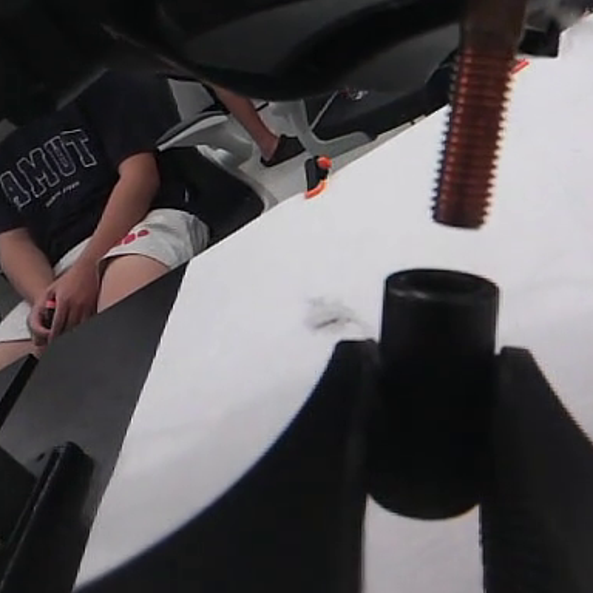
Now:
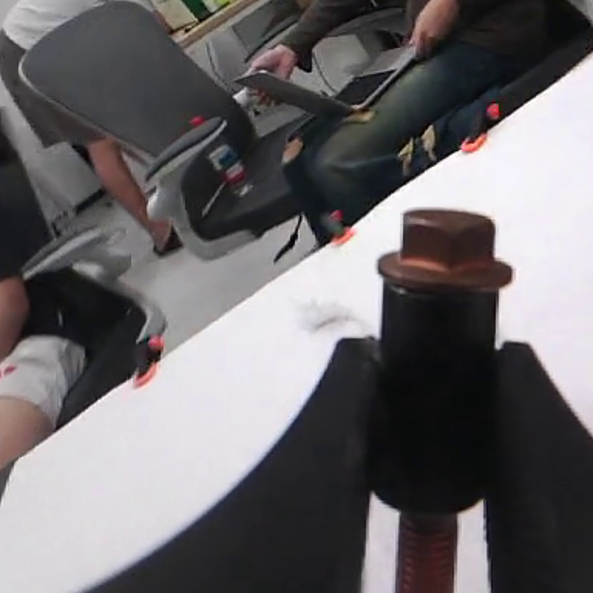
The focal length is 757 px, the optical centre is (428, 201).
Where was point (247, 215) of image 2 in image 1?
[365, 115]
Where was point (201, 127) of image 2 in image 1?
hidden
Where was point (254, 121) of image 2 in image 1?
hidden
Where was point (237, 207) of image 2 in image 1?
[352, 110]
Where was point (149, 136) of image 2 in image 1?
hidden
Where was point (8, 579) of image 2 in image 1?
[196, 345]
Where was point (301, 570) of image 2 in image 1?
on the gripper
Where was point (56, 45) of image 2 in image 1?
out of view
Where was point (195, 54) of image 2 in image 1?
out of view
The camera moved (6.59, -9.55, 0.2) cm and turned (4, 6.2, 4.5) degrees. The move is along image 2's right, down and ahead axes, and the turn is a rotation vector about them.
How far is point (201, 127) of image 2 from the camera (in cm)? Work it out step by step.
Match in image 1: hidden, so can't triangulate
Estimated depth: about 206.8 cm
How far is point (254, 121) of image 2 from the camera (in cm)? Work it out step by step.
Match in image 1: hidden, so can't triangulate
Estimated depth: about 234.3 cm
